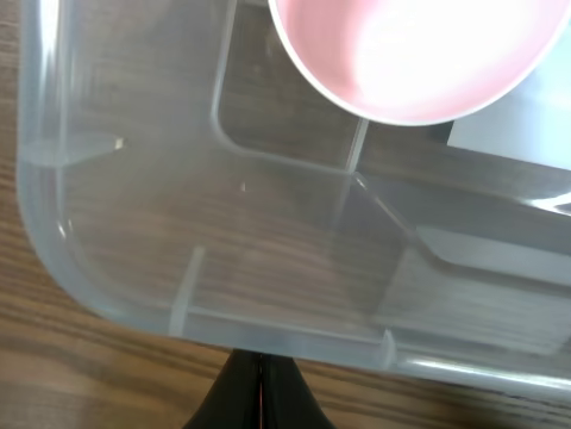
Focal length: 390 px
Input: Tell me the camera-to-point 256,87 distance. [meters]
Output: 0.189 meters.
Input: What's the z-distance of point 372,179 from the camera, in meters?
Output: 0.204 meters.
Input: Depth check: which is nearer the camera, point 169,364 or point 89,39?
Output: Point 89,39.
